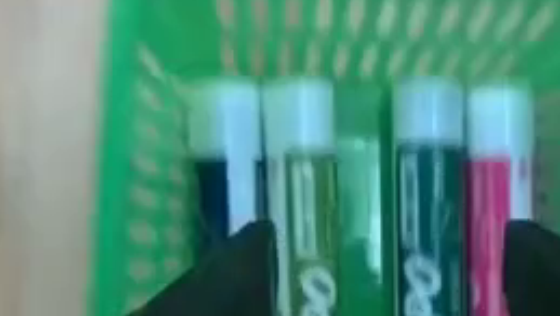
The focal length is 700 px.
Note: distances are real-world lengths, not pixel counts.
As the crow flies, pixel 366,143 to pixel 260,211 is 33 mm.
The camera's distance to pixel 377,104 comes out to 180 mm.
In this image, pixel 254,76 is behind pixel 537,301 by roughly 79 mm.
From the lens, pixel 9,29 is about 185 mm away.
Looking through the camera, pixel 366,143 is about 178 mm away.
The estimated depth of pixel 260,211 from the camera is 166 mm.
